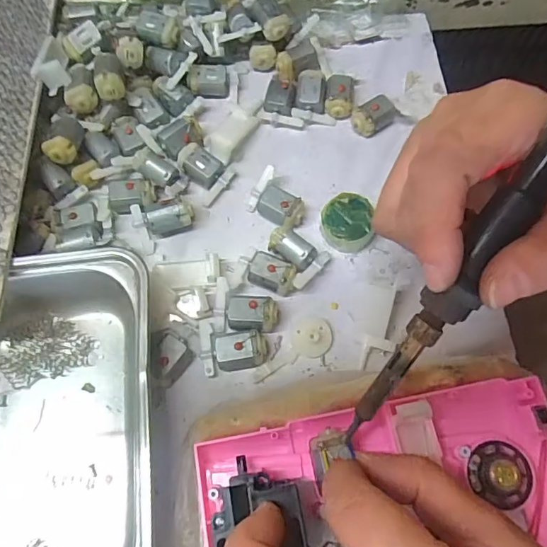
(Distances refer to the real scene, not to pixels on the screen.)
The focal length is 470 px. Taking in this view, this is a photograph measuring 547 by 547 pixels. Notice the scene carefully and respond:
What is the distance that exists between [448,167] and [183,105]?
0.705 feet

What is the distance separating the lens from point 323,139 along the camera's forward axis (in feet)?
1.06

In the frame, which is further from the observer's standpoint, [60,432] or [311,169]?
[311,169]

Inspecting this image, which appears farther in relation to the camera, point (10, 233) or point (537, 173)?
point (10, 233)

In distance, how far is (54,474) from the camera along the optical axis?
239mm

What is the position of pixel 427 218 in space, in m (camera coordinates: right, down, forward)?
(0.053, -0.019, 0.164)

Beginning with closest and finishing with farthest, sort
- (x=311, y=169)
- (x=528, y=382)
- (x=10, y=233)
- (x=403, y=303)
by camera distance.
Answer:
(x=528, y=382) < (x=10, y=233) < (x=403, y=303) < (x=311, y=169)

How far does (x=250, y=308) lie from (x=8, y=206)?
141 millimetres

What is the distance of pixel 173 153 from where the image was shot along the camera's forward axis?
12.18 inches

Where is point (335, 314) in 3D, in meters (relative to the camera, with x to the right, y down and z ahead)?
(0.036, 0.024, 0.278)

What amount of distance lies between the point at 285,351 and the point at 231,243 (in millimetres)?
76

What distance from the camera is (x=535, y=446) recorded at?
0.713 feet

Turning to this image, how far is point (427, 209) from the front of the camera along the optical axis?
0.538 ft

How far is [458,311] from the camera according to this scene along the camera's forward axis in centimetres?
18.0

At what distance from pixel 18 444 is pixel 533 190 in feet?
0.87

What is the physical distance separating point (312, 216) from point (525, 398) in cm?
15.5

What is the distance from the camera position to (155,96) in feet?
1.06

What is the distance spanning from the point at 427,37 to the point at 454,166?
0.25m

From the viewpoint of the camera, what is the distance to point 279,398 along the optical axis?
0.23 meters

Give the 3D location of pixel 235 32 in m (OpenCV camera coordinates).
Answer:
(-0.026, -0.165, 0.325)

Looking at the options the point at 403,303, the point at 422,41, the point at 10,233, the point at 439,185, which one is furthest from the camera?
the point at 422,41

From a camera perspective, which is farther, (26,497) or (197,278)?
(197,278)

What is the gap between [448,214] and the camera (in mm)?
163
